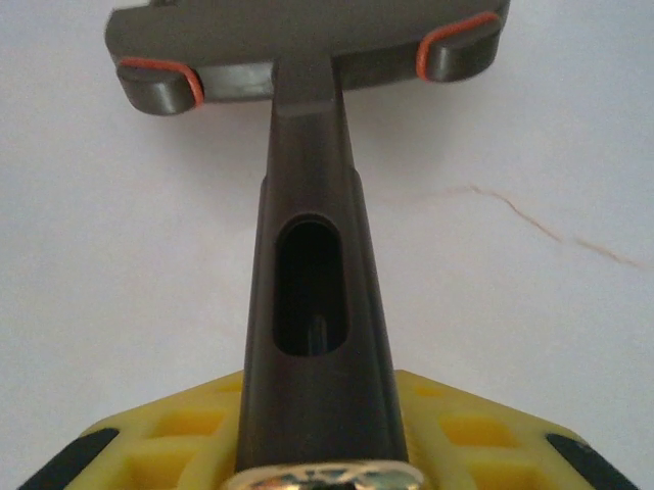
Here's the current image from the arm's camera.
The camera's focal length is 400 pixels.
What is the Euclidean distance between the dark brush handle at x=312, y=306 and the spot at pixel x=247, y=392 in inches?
0.7 inches

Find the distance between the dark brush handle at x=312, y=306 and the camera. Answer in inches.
2.8 inches

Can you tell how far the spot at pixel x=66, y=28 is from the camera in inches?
8.2 inches

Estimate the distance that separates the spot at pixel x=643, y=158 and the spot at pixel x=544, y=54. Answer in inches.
2.6 inches

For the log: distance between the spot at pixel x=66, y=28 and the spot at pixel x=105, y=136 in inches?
3.0 inches

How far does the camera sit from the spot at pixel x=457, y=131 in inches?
7.1 inches

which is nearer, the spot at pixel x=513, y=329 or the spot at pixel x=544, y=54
the spot at pixel x=513, y=329

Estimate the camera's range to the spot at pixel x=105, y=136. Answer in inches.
7.3 inches

